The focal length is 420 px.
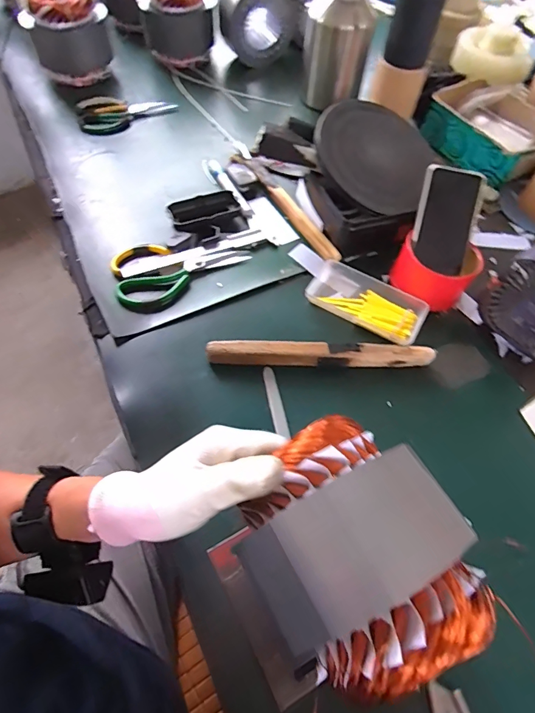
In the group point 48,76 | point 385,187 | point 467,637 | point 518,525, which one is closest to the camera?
point 467,637

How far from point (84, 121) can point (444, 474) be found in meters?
0.860

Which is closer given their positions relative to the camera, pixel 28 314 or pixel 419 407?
pixel 419 407

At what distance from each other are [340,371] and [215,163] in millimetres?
453

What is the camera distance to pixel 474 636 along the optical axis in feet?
0.766

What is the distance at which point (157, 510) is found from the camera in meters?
0.277

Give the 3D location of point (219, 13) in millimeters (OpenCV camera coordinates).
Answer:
(-103, -734, 889)

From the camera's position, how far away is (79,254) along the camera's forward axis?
0.607 m

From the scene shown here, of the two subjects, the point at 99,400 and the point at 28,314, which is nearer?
the point at 99,400

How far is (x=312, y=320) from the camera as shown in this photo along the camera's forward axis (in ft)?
1.905

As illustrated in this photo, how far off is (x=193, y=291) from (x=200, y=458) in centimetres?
34.0

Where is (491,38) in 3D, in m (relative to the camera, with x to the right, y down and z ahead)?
(0.438, -0.622, 0.814)

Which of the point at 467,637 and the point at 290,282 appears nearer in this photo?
the point at 467,637

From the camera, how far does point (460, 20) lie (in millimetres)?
893

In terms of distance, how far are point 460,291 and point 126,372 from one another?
0.457 m

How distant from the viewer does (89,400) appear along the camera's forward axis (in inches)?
52.05

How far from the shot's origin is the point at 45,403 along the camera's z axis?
52.63 inches

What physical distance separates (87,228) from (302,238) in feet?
1.078

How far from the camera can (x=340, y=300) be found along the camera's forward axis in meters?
0.583

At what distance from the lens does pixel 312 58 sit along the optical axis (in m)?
0.820

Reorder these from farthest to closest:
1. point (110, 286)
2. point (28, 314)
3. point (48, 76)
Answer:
point (28, 314) → point (48, 76) → point (110, 286)

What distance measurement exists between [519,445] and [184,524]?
405mm

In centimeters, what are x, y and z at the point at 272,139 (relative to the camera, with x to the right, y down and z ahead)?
(0.7, -30.8, 59.2)
